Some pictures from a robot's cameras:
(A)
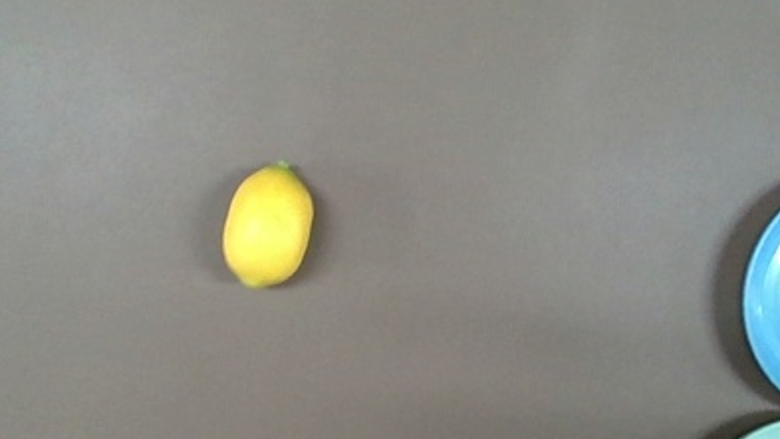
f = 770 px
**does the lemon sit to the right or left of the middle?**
left

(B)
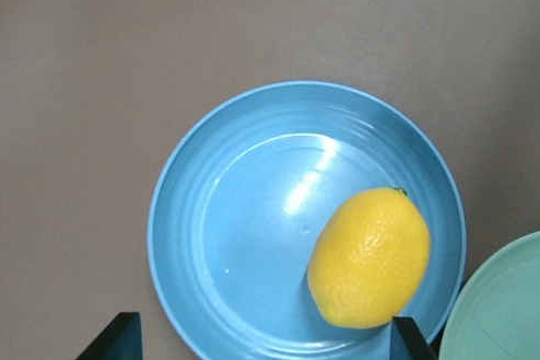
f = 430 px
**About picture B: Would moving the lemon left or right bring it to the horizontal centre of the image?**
left

